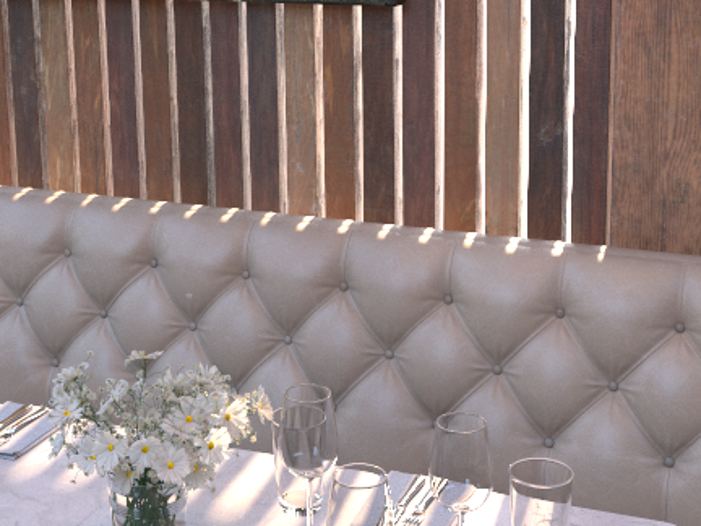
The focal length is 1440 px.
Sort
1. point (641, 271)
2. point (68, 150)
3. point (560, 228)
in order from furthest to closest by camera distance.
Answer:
point (68, 150), point (560, 228), point (641, 271)

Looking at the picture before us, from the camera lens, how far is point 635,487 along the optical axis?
296 centimetres

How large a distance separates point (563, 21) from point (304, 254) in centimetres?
76

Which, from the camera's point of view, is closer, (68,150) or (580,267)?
(580,267)

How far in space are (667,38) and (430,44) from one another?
1.68 feet

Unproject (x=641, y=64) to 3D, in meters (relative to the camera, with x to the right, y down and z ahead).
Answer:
(0.60, -0.42, 3.02)

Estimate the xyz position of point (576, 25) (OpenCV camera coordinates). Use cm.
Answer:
(48, -50, 305)

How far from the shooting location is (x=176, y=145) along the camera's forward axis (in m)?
3.52

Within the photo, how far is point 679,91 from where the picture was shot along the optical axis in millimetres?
3009

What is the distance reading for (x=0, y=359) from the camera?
3470 mm

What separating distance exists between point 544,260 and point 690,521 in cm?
58

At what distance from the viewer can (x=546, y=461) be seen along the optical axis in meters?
2.18

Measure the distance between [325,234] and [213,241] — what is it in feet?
0.88

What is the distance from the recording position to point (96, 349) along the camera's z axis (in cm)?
339

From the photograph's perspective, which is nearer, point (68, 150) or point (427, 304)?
point (427, 304)

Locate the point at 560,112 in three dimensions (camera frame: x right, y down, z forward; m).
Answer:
(0.45, -0.32, 3.12)

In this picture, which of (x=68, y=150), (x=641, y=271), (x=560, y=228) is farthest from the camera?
(x=68, y=150)

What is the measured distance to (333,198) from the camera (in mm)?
3375

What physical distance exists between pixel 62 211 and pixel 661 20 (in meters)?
1.47

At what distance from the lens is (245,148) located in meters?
3.45

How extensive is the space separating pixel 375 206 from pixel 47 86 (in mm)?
913

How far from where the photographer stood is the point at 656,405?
2937mm

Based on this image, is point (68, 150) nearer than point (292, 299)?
No
